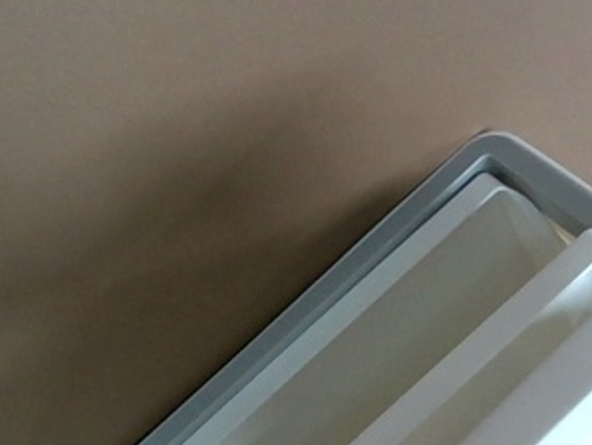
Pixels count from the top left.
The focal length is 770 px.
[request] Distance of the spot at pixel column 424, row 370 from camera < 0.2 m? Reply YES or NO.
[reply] NO.
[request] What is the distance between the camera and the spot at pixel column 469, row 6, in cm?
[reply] 28.2 cm.
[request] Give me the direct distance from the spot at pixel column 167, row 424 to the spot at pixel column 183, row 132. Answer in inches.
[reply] 5.1 in.
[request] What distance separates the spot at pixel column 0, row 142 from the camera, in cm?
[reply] 22.7 cm.
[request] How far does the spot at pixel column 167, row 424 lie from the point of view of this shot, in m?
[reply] 0.317 m.
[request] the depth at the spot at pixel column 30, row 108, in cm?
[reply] 22.5 cm.
